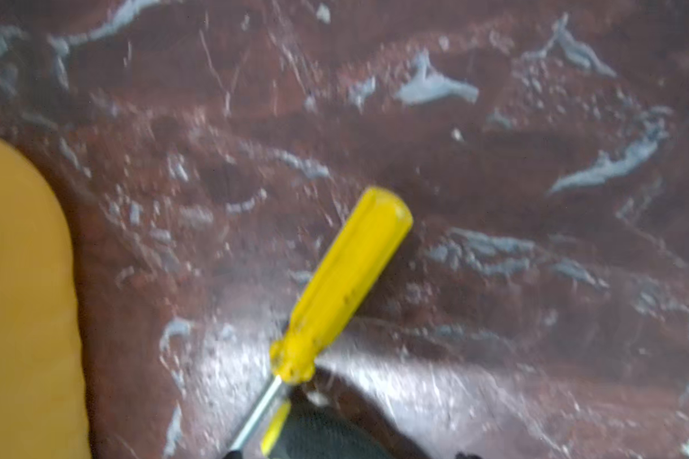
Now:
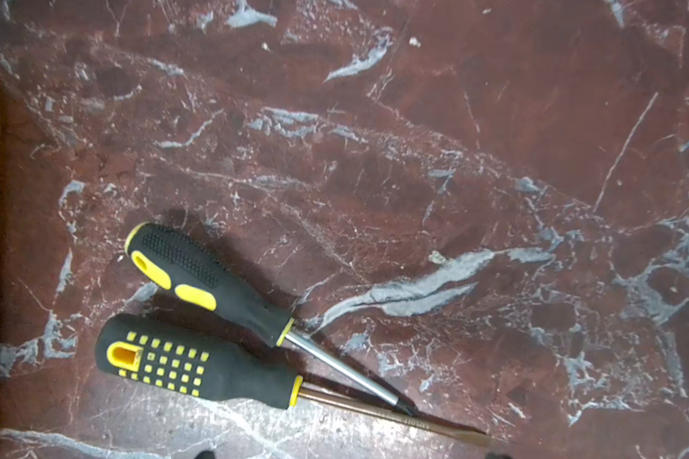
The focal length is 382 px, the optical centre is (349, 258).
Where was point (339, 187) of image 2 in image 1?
[557, 347]
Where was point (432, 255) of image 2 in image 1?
[688, 446]
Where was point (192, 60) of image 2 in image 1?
[342, 155]
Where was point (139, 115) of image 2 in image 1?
[264, 234]
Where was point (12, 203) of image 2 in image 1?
[99, 345]
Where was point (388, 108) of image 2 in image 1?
[648, 236]
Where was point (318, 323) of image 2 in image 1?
out of view
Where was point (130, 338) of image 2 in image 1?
out of view
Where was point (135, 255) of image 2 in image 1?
out of view
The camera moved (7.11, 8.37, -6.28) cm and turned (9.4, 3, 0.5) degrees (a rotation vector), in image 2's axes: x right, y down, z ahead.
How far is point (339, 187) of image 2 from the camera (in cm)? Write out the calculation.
Match in image 1: (557, 347)
Lens distortion: small
With the camera's turn undone = (557, 347) rotated by (-9.4, -3, -0.5) degrees = (543, 411)
Parallax in y = 411 - 187 = 224 px
Pixels from centre = 411 - 258 = 153 px
Depth = (focal length * move down - pixels from centre * move ahead) / parallax = (382 * 8.37 - 153 * (-6.28)) / 224 = (3197.34 - (-960.84)) / 224 = 4158.18 / 224 = 18.6 cm
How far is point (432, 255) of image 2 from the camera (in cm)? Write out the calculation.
Match in image 1: (688, 446)
Lens distortion: small, but non-square pixels can throw off triangulation
Depth ≈ 19.1 cm
